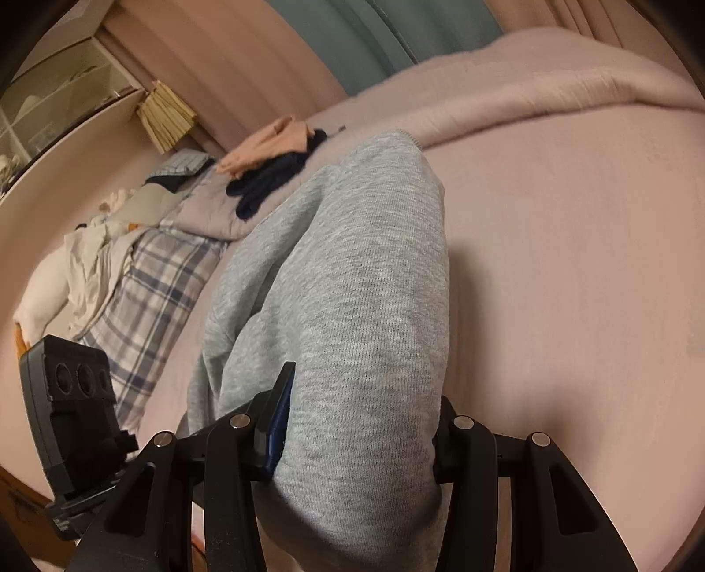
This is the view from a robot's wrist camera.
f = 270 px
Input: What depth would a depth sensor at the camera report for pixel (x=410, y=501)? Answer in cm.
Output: 6.4cm
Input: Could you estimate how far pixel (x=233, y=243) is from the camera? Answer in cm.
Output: 82.7cm
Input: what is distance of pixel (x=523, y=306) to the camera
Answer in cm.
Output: 19.9cm
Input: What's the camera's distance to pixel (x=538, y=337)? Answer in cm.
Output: 17.7cm
